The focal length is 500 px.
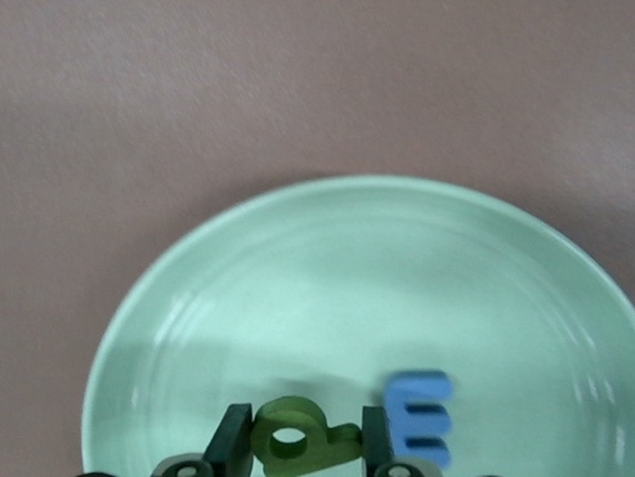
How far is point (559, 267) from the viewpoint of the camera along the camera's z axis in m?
0.155

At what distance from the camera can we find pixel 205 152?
0.180 meters

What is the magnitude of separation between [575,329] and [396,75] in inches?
4.21

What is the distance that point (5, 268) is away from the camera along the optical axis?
19.2 cm

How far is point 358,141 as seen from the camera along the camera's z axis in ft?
0.574

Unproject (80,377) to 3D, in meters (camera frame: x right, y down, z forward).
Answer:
(-0.093, 0.055, 0.197)

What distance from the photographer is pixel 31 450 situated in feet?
0.669

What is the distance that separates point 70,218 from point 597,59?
0.633 ft

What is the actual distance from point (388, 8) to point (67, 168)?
0.126 metres

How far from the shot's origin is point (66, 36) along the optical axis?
177mm

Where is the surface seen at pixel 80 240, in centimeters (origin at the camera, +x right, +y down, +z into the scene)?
(-8.8, 0.1, 18.8)

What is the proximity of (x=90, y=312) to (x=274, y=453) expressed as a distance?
0.306ft

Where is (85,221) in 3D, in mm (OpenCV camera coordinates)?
(-85, -6, 187)

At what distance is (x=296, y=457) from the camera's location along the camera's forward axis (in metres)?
0.147

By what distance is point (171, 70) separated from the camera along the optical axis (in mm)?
176

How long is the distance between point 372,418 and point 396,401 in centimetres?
3.5

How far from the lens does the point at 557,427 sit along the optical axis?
179 millimetres

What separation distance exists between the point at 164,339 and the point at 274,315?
0.132 ft
